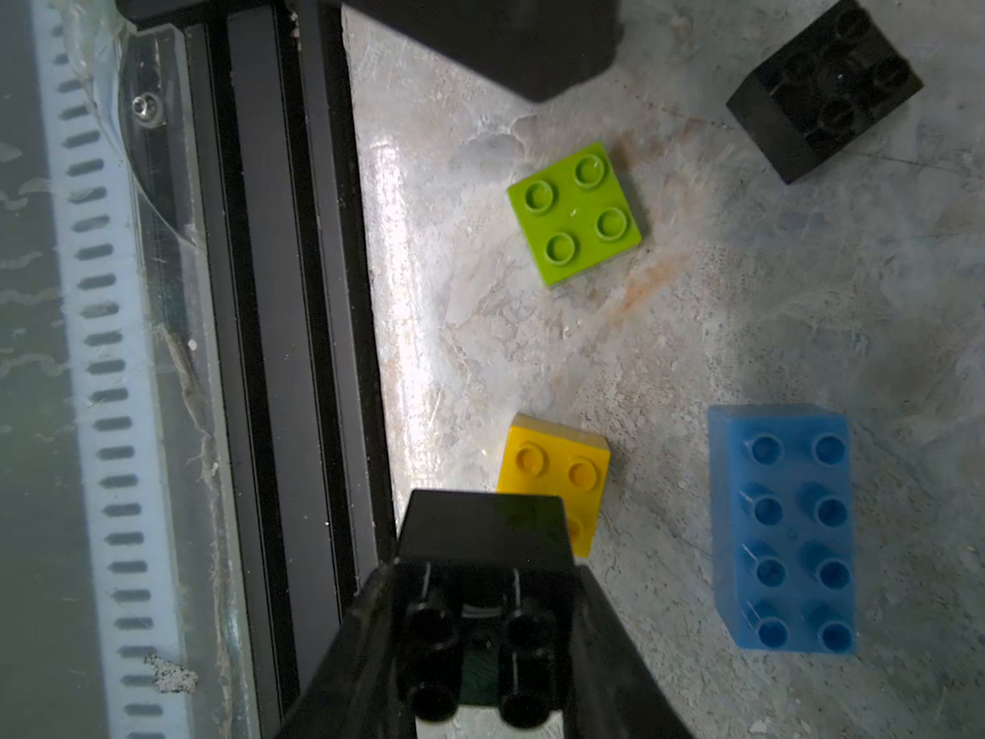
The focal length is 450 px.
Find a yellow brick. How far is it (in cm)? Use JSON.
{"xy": [557, 465], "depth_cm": 14.0}
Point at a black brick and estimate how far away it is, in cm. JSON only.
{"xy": [479, 548], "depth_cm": 8.3}
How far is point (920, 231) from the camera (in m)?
0.135
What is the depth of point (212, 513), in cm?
17.8
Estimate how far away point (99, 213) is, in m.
0.185
